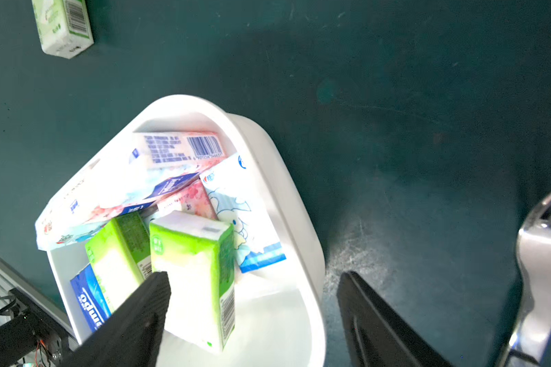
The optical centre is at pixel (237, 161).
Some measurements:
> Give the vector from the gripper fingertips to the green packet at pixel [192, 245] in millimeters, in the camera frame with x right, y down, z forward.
(-37, -1, 49)
